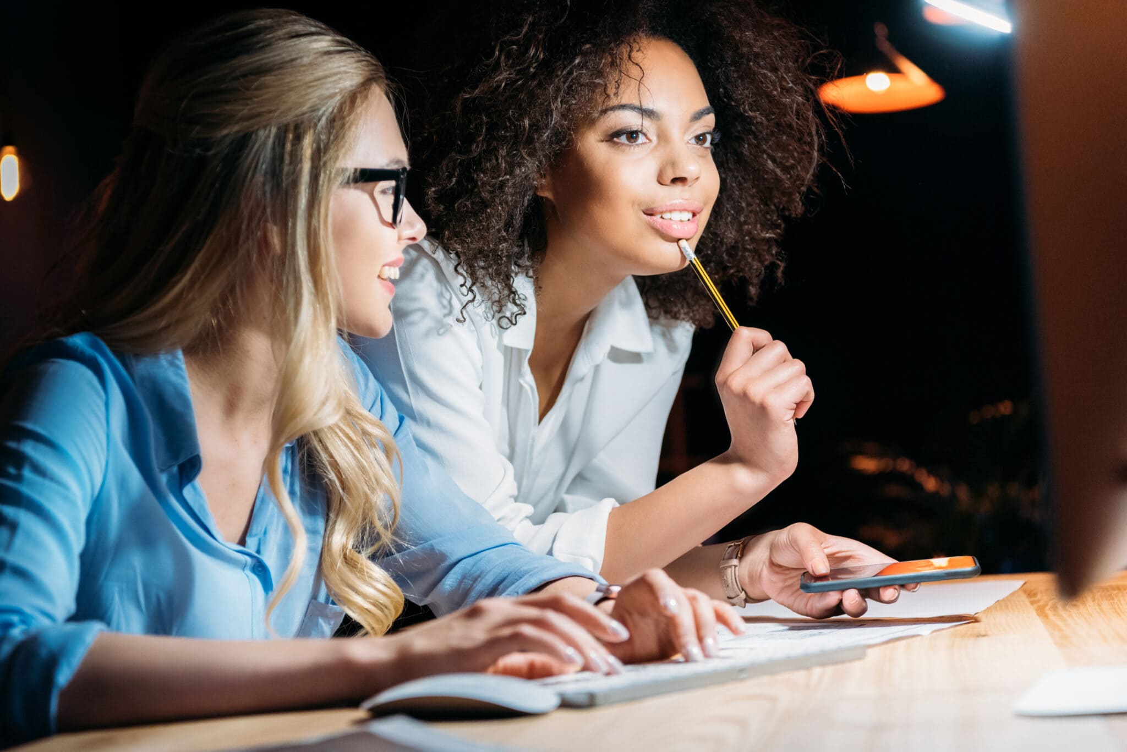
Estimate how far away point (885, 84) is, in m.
2.645
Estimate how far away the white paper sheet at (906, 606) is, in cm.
128.9
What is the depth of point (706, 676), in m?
0.772
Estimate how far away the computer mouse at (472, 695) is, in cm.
67.7
